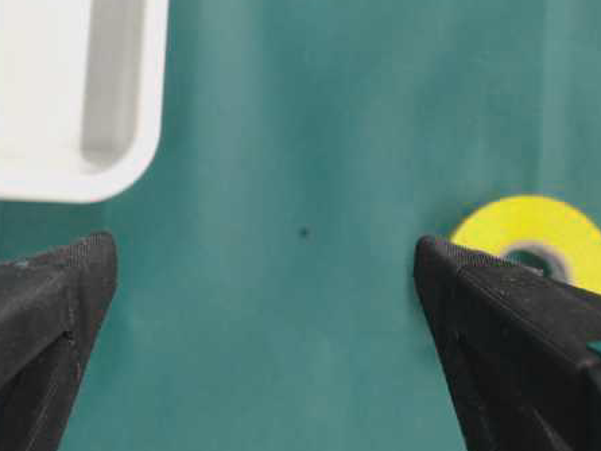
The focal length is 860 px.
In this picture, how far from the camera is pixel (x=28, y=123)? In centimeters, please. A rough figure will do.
~39 centimetres
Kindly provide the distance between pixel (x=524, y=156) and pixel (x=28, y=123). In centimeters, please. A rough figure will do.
~23 centimetres
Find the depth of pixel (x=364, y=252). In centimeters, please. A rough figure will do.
~39 centimetres
